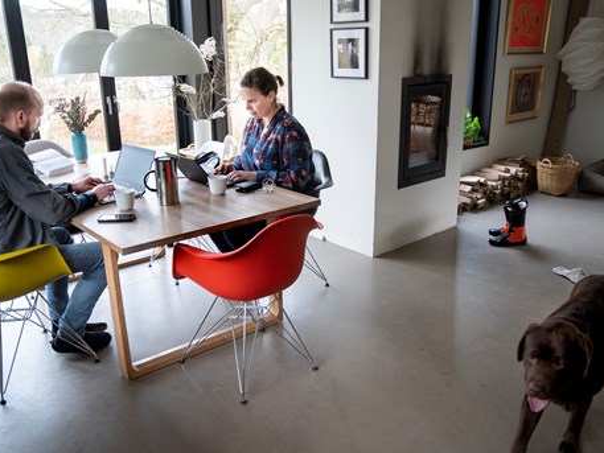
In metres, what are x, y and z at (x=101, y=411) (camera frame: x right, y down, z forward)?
(-0.87, 0.80, 2.39)

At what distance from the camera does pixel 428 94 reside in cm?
407

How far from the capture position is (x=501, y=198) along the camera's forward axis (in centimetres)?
545

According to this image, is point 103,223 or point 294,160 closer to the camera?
point 103,223

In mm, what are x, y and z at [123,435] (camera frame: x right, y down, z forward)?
(-727, 851, 2246)

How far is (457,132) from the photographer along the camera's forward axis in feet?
14.6

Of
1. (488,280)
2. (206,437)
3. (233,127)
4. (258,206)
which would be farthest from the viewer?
(233,127)

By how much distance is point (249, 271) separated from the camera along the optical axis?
91.1 inches

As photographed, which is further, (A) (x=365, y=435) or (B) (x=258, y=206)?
(B) (x=258, y=206)

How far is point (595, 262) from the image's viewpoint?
396cm

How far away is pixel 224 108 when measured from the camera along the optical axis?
4.98 metres

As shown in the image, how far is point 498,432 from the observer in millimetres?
2247

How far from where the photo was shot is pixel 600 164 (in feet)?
19.4

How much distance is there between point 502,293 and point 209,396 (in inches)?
77.5

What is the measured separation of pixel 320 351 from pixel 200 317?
0.78 meters

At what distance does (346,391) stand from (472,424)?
553 millimetres

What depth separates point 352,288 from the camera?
139 inches

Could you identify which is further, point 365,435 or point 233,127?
point 233,127

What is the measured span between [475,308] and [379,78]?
1.60 metres

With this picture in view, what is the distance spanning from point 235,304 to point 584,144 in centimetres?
490

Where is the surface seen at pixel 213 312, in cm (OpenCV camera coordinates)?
(-52, 51, 327)

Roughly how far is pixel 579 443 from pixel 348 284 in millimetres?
1691

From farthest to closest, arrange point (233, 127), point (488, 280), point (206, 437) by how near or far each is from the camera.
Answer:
point (233, 127) > point (488, 280) > point (206, 437)
